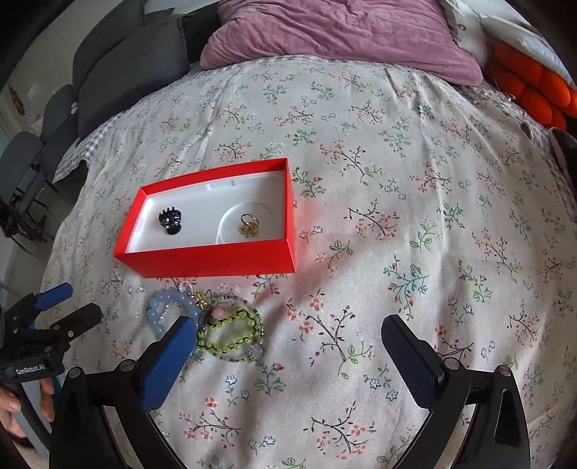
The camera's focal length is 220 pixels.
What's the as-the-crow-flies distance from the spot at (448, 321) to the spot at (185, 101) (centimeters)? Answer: 56.4cm.
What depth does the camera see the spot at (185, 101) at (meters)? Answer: 0.352m.
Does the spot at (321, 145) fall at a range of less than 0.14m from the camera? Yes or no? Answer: No.
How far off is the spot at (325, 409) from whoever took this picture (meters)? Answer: 0.141m.
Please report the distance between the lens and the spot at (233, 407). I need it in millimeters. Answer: 156mm.
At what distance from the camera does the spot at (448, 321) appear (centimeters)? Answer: 15.5cm.
